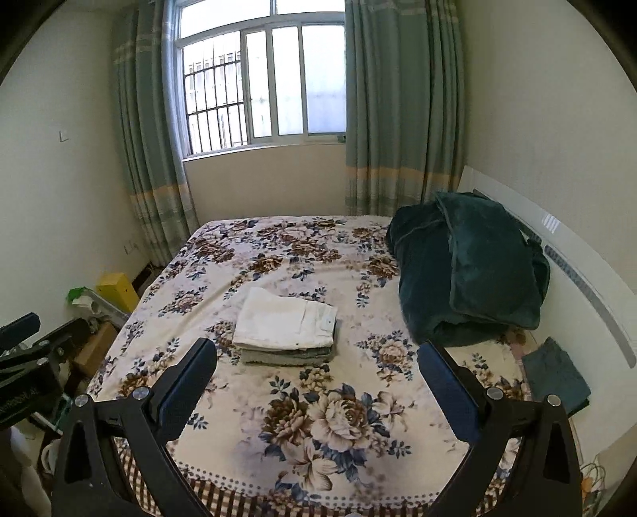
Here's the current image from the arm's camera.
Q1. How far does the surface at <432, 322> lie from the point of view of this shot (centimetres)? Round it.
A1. It's 70 cm away.

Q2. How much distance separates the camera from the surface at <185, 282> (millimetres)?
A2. The surface at <185, 282> sits about 1080 mm away.

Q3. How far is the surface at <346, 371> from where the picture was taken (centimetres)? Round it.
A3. Around 70 cm.

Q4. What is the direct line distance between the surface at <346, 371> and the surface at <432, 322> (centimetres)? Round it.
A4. approx 31 cm

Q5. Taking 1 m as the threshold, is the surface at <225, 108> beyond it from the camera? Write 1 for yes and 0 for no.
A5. 1

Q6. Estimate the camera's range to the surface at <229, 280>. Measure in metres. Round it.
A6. The depth is 1.08 m.

